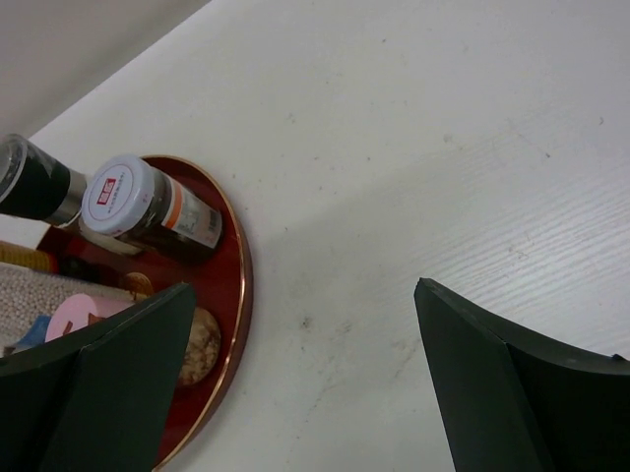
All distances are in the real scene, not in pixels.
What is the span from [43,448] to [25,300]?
25.8 centimetres

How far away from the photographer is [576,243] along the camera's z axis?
0.229 m

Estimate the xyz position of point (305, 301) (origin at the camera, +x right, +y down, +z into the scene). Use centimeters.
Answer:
(-0.8, 4.7, 29.3)

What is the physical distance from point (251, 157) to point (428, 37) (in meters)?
0.185

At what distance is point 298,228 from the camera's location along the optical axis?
1.038ft

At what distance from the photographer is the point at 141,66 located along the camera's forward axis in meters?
0.496

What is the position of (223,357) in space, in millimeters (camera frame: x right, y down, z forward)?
(-73, 92, 302)

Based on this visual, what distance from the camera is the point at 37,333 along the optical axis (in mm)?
282

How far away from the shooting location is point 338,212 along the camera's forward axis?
30.6 centimetres

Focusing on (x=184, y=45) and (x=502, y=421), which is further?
(x=184, y=45)

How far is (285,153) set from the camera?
0.347 m

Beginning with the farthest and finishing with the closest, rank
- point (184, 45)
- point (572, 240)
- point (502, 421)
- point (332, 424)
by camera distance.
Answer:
1. point (184, 45)
2. point (332, 424)
3. point (572, 240)
4. point (502, 421)

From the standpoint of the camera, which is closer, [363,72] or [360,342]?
[360,342]

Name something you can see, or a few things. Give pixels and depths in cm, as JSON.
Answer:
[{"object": "silver-capped jar", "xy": [148, 206], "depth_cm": 27.0}, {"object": "pink cap", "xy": [75, 316], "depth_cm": 23.2}]

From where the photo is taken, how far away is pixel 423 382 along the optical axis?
241mm

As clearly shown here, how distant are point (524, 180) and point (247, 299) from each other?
8.36 inches

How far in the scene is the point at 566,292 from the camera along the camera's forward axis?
0.224 metres

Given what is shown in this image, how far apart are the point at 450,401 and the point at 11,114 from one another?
70.7 centimetres
